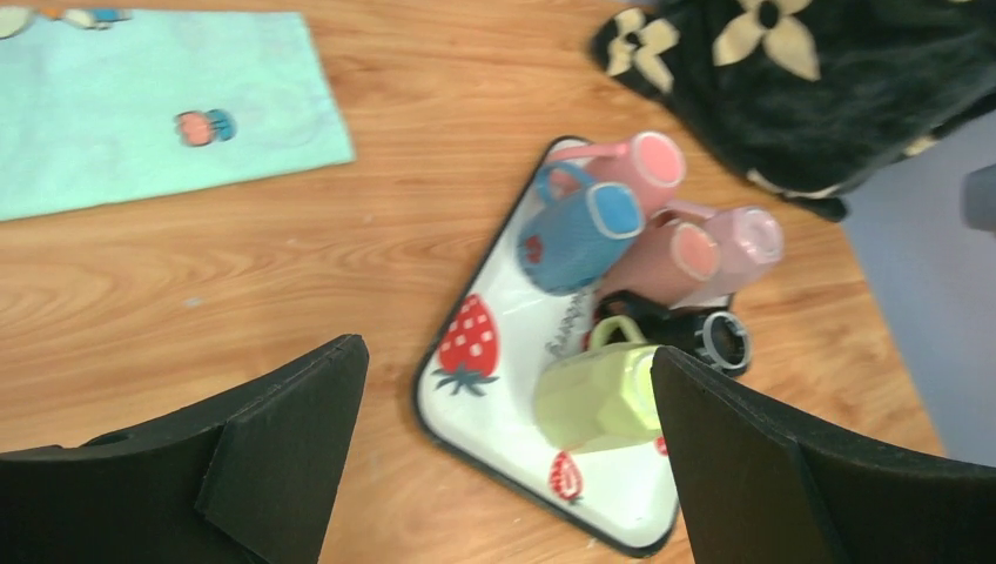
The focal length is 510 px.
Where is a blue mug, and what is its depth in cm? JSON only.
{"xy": [586, 226], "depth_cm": 40.2}
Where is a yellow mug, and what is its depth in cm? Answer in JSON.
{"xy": [592, 400], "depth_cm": 36.9}
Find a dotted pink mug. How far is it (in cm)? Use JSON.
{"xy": [641, 161], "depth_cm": 44.1}
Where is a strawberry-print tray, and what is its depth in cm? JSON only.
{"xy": [513, 328], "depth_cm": 45.4}
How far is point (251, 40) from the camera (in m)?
0.431
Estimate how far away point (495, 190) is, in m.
0.499
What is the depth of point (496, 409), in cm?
42.3
